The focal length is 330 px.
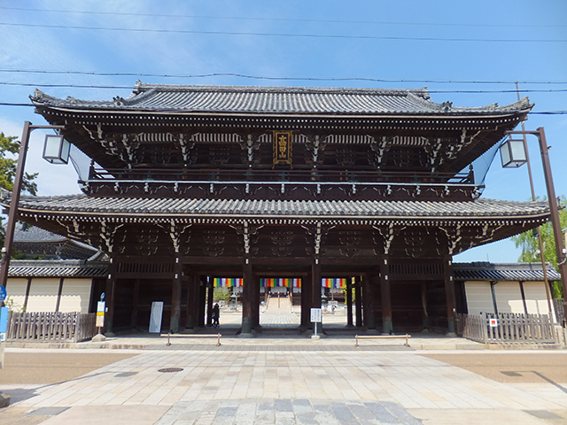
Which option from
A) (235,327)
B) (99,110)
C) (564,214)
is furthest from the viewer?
(564,214)

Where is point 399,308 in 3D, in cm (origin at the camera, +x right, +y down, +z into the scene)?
(598, 497, 1714)

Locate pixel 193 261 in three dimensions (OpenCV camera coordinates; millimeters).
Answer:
(-4047, 2213, 14922)

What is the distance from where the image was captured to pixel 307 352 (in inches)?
473

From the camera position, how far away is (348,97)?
859 inches

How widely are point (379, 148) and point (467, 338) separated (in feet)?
30.2

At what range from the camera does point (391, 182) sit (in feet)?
52.0

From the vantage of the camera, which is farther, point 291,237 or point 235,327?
point 235,327

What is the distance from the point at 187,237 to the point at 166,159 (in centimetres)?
443

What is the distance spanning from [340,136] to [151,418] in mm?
13517

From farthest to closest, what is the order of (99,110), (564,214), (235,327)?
1. (564,214)
2. (235,327)
3. (99,110)

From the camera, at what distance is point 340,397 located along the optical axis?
21.6 feet

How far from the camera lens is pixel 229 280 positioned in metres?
29.1

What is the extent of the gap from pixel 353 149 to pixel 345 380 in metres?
11.5

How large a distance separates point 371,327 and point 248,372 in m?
9.92

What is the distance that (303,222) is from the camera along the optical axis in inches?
525

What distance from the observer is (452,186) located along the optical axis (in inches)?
627

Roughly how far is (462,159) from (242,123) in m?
11.9

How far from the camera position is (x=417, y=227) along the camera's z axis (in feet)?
49.2

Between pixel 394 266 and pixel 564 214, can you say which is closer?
pixel 394 266

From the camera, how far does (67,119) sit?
564 inches

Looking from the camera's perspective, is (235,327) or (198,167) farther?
(235,327)

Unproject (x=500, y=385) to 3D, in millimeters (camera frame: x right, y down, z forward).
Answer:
(5007, 3987, 7633)
